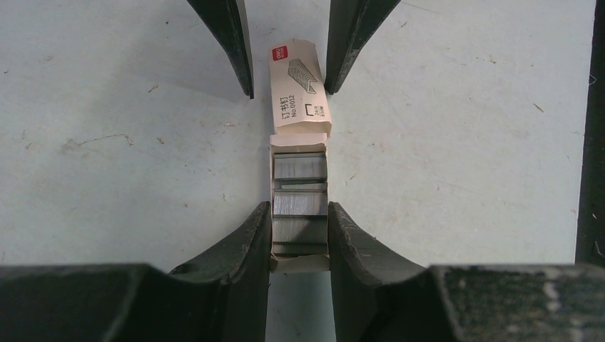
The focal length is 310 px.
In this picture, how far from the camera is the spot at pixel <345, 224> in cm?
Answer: 11.0 centimetres.
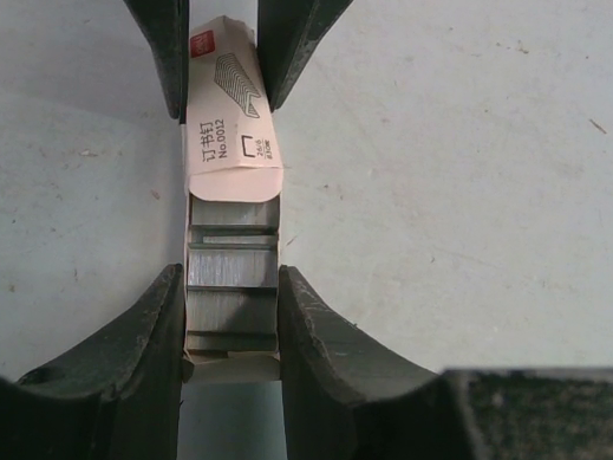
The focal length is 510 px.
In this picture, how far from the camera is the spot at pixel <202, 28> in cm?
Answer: 16.2 centimetres.
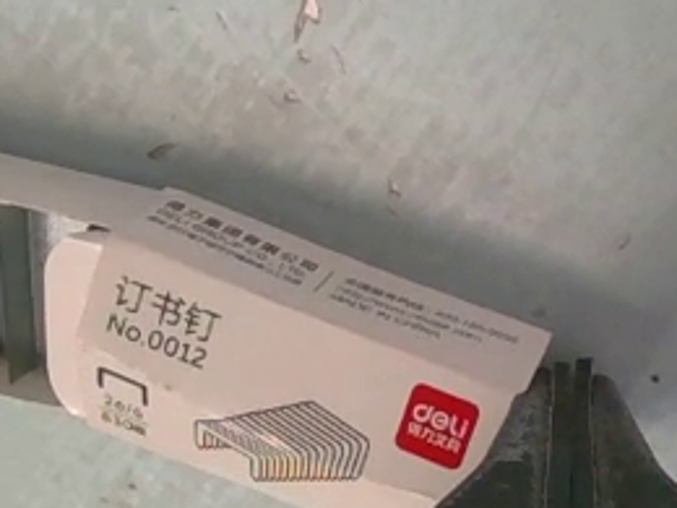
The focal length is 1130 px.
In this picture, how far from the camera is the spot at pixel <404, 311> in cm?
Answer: 14.1 centimetres.
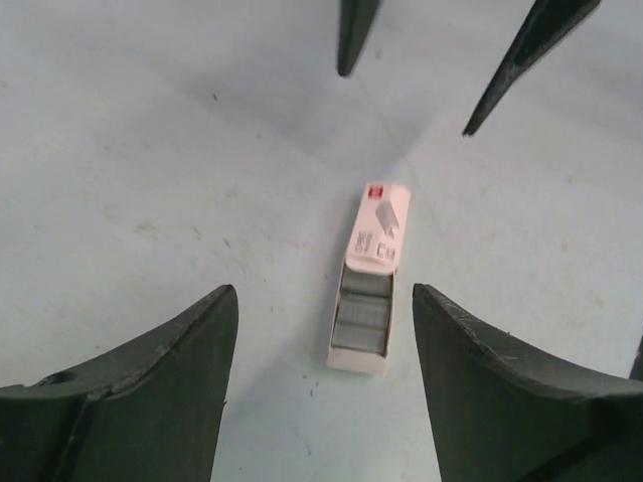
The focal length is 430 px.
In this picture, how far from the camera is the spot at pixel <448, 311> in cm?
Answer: 11.3 centimetres.
